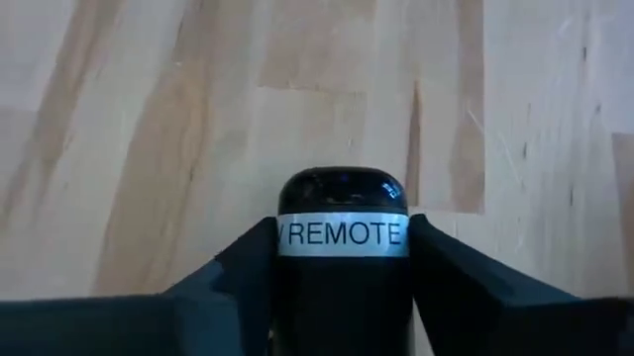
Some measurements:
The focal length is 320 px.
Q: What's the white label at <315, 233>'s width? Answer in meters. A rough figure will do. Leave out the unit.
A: 0.01
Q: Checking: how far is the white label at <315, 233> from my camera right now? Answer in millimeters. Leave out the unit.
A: 84
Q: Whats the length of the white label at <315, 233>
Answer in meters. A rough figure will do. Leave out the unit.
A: 0.04
